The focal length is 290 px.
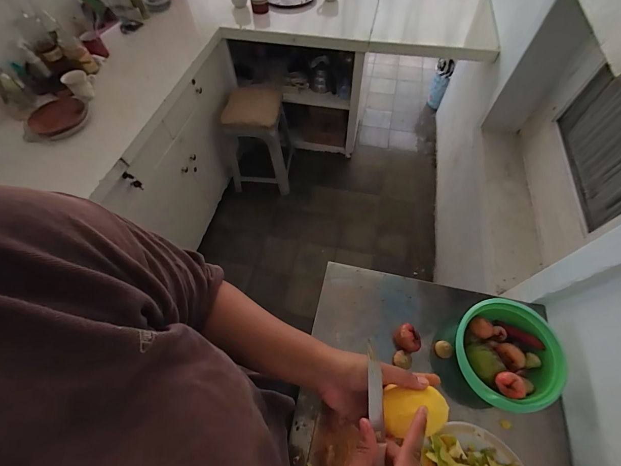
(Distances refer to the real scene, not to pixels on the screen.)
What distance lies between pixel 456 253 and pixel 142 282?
1.346 meters

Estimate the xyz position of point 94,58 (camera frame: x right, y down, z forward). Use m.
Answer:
(-0.864, -0.702, 1.157)

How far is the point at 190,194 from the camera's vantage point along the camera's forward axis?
1.401 meters

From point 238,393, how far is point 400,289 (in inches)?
20.24

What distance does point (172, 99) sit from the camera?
113.0 centimetres

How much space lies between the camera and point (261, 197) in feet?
5.800

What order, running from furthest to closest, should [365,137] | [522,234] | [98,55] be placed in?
[365,137], [98,55], [522,234]

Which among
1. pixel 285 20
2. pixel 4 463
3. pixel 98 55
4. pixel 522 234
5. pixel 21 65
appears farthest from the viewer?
pixel 285 20

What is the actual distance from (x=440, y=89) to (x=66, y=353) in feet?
7.716

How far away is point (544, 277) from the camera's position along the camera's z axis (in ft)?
2.031

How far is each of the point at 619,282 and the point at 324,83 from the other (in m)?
1.508

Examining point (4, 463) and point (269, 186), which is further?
point (269, 186)

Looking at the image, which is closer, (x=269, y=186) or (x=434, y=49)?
(x=434, y=49)

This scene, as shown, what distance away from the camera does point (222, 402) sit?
0.233 m

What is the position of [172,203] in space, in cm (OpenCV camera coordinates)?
(-64.0, -14.0, 134.5)

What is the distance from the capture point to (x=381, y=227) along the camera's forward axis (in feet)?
5.482

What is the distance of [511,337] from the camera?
59.5cm

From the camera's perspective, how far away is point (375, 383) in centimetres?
32.3

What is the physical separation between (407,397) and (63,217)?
1.218 ft

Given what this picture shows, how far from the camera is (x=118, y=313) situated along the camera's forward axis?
19.7cm

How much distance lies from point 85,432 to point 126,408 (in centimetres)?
2.0

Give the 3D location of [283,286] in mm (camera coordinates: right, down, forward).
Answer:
(-138, 269, 1475)

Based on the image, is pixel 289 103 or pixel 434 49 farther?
pixel 289 103
